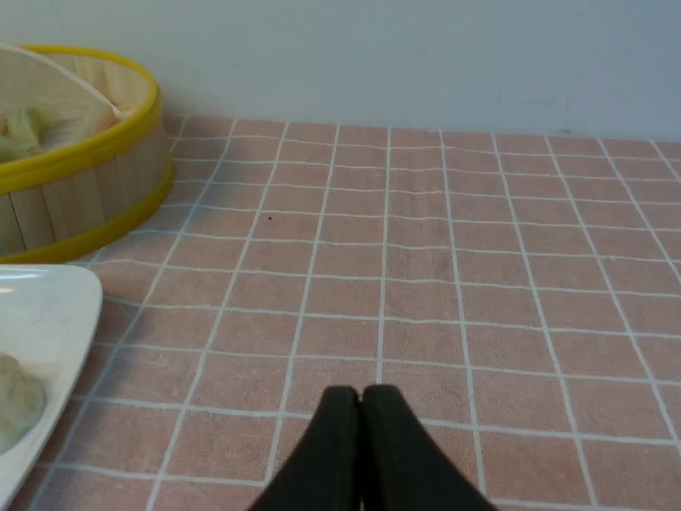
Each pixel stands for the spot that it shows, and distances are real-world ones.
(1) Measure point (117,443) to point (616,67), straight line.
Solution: 49.6 cm
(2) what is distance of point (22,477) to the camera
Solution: 26.4 cm
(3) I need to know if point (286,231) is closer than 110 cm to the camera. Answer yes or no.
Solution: yes
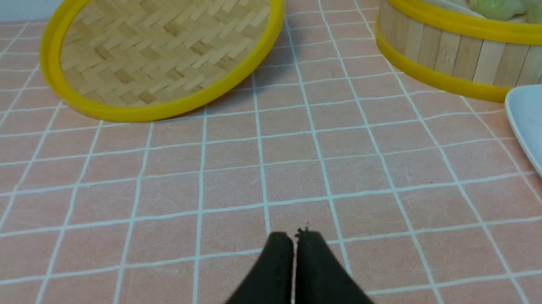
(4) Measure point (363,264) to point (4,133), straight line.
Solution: 33.5 cm
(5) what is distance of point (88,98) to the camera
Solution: 40.8 cm
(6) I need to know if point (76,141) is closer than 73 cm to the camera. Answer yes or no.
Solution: yes
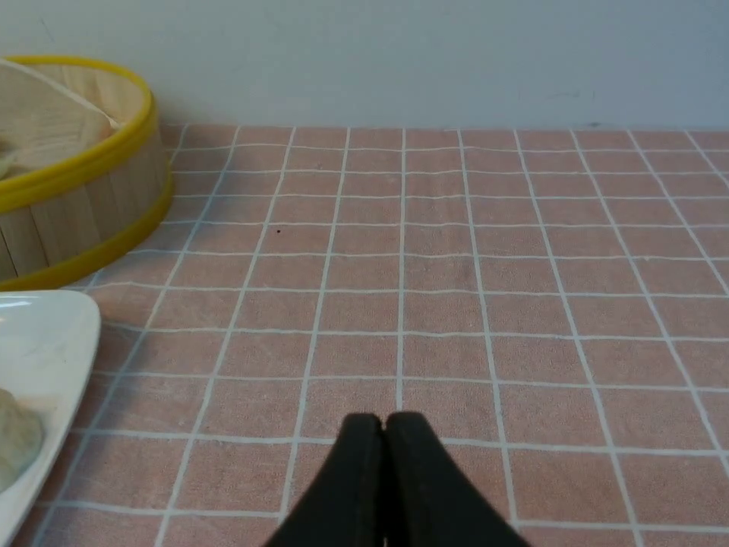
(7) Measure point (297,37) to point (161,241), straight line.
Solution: 21.9 cm
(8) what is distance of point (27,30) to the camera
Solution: 58.5 cm
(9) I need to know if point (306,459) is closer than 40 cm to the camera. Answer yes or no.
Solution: yes
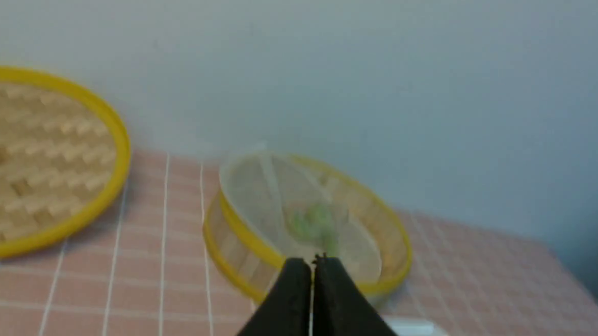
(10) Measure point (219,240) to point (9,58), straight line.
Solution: 32.7 cm
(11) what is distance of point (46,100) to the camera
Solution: 53.1 cm
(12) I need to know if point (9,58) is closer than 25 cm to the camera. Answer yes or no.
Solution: no
